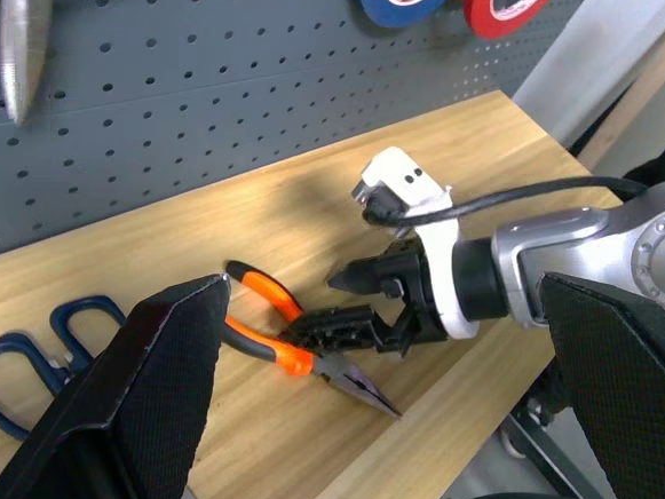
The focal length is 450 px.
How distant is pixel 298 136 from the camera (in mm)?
422

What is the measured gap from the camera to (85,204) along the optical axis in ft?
1.061

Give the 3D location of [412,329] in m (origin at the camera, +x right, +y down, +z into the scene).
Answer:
(0.049, 0.049, 0.275)

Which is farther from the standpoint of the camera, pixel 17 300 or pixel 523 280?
pixel 17 300

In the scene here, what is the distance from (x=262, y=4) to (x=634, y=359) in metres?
0.296

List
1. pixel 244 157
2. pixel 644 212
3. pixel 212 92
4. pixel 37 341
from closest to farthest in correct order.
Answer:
1. pixel 644 212
2. pixel 37 341
3. pixel 212 92
4. pixel 244 157

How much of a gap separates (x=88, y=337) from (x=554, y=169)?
55.3 cm

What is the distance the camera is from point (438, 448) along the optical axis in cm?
30.7

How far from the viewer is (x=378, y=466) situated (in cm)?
28.7

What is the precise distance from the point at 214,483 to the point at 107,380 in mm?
225

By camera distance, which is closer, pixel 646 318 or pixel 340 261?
pixel 646 318

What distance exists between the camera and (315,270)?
0.360m

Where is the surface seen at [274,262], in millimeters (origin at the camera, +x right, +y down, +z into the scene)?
(-46, 10, 352)

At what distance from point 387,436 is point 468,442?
0.064 m

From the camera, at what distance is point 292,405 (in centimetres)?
29.3

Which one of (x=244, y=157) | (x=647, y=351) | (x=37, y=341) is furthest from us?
(x=244, y=157)

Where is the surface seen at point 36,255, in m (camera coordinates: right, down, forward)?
(-0.195, 0.004, 0.295)

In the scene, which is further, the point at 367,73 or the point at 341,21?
the point at 367,73

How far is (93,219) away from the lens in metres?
0.337

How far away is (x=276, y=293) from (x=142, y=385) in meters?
0.262

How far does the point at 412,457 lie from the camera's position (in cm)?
29.8

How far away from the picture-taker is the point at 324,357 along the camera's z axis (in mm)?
311

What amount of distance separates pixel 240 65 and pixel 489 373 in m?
0.301
